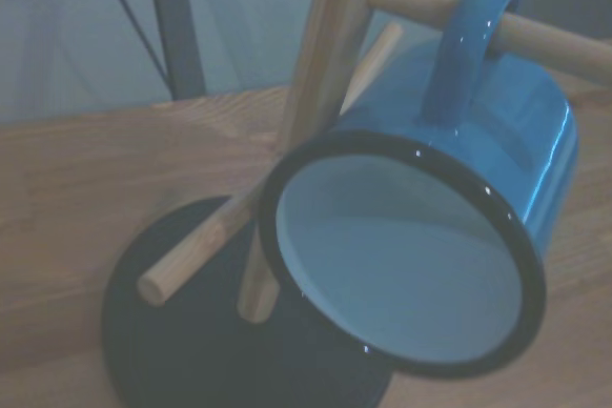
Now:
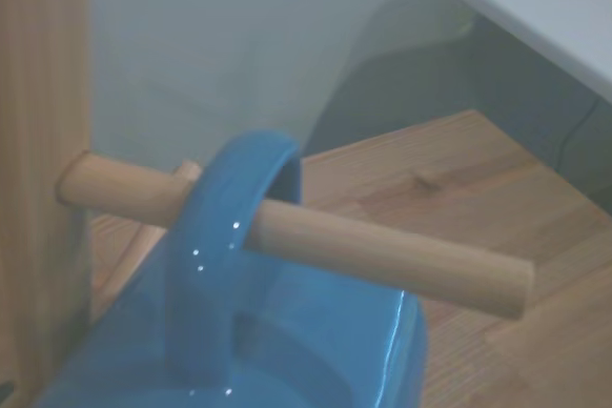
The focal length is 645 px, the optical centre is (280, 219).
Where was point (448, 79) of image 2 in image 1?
[598, 15]
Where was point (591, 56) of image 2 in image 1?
out of view
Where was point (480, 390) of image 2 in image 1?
[586, 277]
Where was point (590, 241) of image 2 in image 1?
out of view
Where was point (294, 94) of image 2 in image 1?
hidden
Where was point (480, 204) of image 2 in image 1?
out of view
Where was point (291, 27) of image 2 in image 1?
out of view
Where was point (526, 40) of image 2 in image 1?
out of view
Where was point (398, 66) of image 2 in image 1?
out of view
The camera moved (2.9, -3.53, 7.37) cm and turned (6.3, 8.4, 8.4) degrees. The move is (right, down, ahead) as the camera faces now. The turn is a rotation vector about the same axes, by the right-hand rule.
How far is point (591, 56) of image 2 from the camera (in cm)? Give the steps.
Same point in image 1: out of view, so can't triangulate
Estimated depth: about 66.5 cm
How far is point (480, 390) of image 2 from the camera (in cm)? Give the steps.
Same point in image 1: (586, 277)
Lens distortion: small
With the camera's turn undone = (586, 277) rotated by (-6.3, -8.4, -8.4) degrees = (490, 307)
Shift in y = 307 - 390 = -83 px
Pixels from centre = 307 - 219 = 88 px
Depth = (focal length * move down - pixels from centre * move ahead) / shift = (645 * (-3.53) - 88 * 7.37) / (-83) = (-2276.85 - 648.56) / (-83) = -2925.41 / (-83) = 35.2 cm
